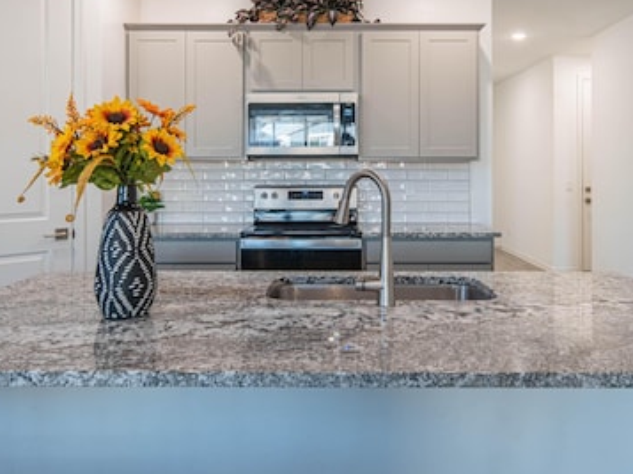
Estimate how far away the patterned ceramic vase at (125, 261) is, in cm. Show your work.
Opposite edges: (125, 186), (125, 320)
True size ≈ 30.6 cm
Apparent size = 320 − 186 = 134 px
Focal length ≈ 550 px
Depth = focal length × true size / apparent size = 550 × 30.6 / 134 = 125.6 cm
